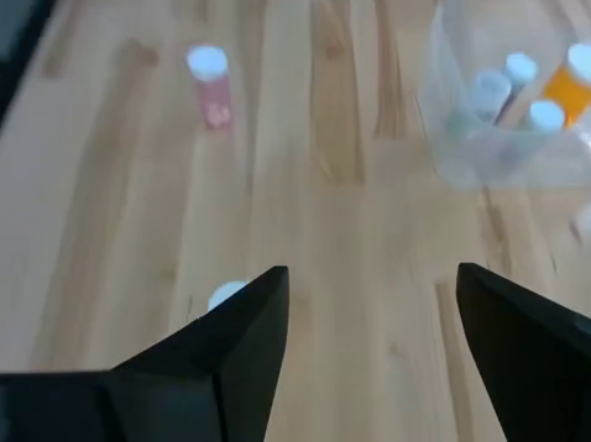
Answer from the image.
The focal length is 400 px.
### Please indicate whether the robot's gripper is to the left or right of the pink bottle in the image.
right

### In the photo, is the cap at <545, 112> right or left of the pink bottle?
right

